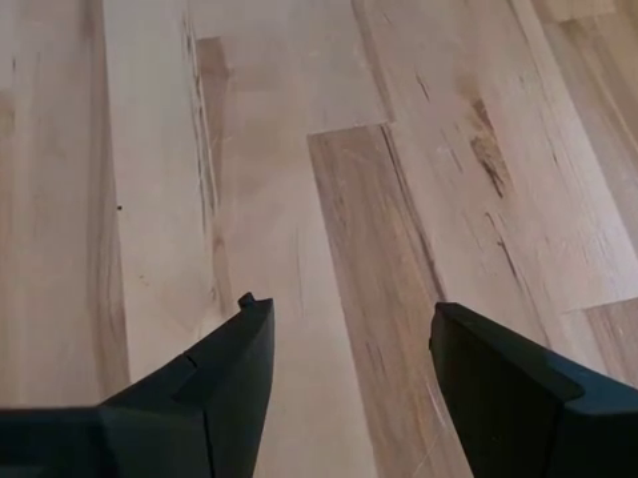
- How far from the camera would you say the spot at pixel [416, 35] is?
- 22.2 cm.
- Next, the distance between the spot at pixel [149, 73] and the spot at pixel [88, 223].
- 7.9 cm.
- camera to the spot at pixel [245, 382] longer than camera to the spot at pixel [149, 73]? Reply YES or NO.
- NO.
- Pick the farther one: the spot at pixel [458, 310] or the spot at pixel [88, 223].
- The spot at pixel [88, 223].
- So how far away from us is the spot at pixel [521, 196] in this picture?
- 19.8 cm.
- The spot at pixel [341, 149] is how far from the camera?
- 20.2 cm.
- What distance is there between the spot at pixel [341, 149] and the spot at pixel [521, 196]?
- 8.5 cm.
